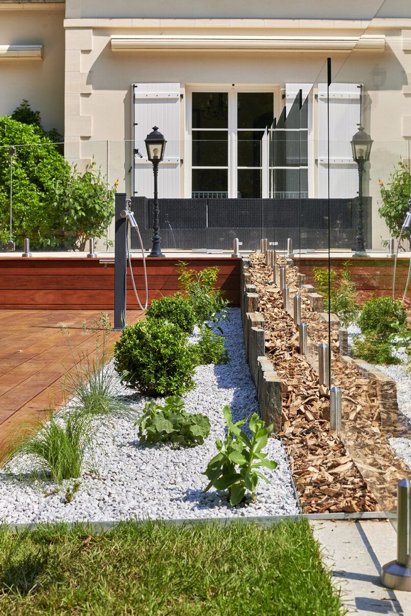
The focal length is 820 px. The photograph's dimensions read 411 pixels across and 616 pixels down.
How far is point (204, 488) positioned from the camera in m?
3.39

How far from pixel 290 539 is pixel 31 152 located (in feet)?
37.0

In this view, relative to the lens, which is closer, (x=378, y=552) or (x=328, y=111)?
(x=378, y=552)

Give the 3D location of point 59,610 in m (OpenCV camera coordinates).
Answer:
(-0.40, 0.82, 2.22)

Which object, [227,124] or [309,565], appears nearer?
[309,565]

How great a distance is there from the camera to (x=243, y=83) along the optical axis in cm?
1504

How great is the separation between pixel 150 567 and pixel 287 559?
420mm

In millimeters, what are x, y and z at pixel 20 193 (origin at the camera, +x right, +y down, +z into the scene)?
(-2707, -1675, 12044)

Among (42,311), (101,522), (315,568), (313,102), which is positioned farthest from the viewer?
(42,311)

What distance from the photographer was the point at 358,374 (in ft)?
10.9

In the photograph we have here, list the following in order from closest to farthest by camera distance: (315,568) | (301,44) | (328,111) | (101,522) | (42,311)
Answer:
(315,568) < (101,522) < (328,111) < (42,311) < (301,44)

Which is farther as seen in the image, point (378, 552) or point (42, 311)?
point (42, 311)

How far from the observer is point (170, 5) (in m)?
14.9

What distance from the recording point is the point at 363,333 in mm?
3253

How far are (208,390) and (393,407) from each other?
255cm

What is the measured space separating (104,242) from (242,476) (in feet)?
27.8

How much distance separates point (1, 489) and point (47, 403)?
145 centimetres

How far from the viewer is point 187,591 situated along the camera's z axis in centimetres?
232

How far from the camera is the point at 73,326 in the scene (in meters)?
8.75

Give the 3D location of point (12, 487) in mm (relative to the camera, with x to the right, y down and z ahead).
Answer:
(-806, 749, 3412)

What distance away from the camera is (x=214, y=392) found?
515 centimetres

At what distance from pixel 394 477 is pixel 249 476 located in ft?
2.03

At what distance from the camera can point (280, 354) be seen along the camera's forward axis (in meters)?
5.37
